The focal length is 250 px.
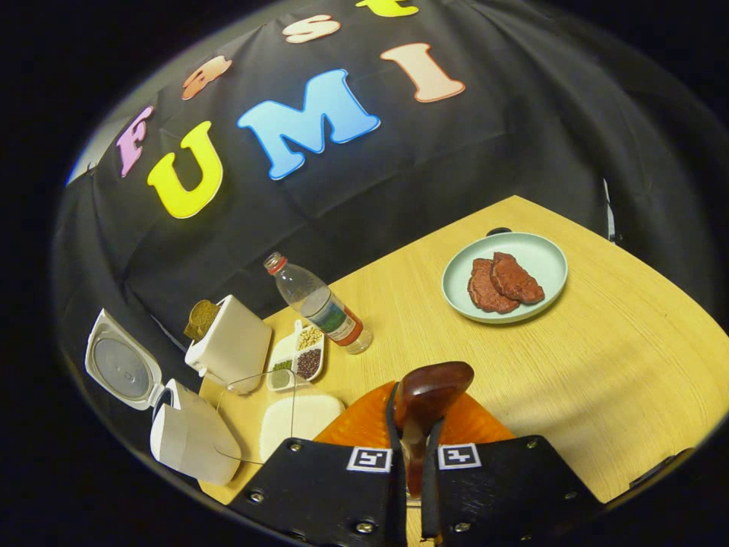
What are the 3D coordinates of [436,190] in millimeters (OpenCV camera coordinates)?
(182, -253, 594)

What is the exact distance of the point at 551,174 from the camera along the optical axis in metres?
0.509

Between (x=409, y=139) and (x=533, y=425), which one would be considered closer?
(x=533, y=425)

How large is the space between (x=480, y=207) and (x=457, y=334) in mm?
464

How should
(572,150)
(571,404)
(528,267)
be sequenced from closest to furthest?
(571,404) < (528,267) < (572,150)

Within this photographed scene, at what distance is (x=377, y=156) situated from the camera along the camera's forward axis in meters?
0.565

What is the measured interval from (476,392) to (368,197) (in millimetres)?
557

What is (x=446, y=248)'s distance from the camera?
51.0cm

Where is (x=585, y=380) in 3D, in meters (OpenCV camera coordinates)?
(0.225, 0.131, 0.153)

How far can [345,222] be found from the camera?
0.649m

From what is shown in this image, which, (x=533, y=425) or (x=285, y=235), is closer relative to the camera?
(x=533, y=425)

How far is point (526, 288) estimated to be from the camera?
0.275 metres

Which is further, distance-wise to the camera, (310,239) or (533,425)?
(310,239)

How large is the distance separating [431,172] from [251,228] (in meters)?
0.535

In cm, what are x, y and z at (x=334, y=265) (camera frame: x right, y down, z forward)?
(-8.8, -2.6, 71.1)

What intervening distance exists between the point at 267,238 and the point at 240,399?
497mm

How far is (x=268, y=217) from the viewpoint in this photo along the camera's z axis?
646 millimetres

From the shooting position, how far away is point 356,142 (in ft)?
1.799

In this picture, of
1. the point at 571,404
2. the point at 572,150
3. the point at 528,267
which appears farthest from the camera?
the point at 572,150

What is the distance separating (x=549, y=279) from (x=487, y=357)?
15.9 cm

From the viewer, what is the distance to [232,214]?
0.643 m

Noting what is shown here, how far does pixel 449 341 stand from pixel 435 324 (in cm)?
4.7

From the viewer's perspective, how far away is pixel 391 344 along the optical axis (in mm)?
376
